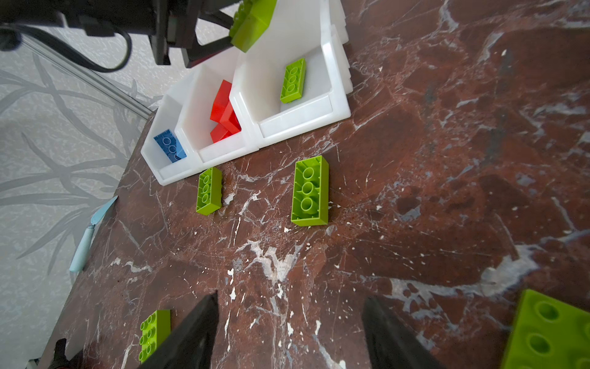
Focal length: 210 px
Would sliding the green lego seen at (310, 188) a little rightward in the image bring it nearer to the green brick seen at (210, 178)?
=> no
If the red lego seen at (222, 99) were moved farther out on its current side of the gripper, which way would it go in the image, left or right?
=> left
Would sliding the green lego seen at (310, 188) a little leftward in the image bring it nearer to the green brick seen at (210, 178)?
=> yes
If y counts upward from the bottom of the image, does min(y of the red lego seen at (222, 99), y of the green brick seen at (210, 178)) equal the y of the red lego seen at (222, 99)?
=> no
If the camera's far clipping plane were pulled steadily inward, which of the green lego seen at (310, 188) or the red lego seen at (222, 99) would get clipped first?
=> the red lego
